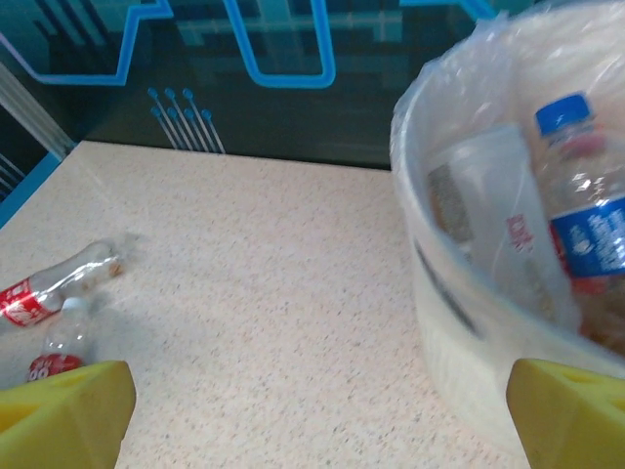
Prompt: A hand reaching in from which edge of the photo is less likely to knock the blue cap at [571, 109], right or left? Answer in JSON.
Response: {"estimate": "left"}

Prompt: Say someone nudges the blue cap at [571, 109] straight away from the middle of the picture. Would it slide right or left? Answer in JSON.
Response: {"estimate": "right"}

